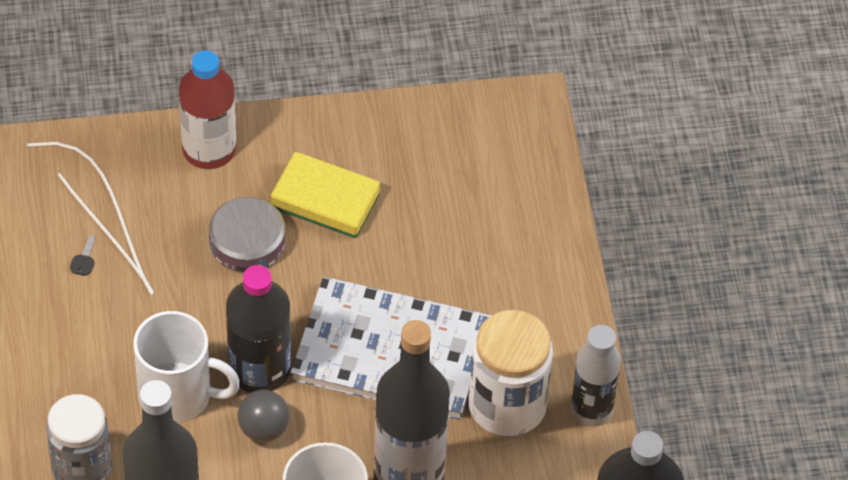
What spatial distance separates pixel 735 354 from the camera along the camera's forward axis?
4335mm

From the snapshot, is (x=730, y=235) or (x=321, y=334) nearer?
(x=321, y=334)

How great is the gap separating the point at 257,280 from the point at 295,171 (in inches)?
11.68

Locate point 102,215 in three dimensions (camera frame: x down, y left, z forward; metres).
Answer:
(-0.028, 0.364, 3.696)

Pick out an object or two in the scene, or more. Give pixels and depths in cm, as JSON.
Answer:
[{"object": "book", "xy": [370, 340], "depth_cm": 359.3}]

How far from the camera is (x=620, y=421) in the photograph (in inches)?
140.23

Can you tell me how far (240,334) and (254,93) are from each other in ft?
3.68

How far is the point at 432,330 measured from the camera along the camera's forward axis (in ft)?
11.82

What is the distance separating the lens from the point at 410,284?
3655mm

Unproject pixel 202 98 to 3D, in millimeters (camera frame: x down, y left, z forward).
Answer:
(-158, 247, 3637)

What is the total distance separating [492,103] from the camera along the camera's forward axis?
3802 mm

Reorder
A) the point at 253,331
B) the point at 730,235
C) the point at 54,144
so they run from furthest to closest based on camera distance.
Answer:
the point at 730,235, the point at 54,144, the point at 253,331

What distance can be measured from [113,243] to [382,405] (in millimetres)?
482

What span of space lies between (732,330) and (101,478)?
1163 mm

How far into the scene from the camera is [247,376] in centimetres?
354.3

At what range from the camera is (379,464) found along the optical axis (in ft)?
11.28

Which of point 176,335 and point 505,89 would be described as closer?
point 176,335

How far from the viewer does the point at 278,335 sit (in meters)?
3.49
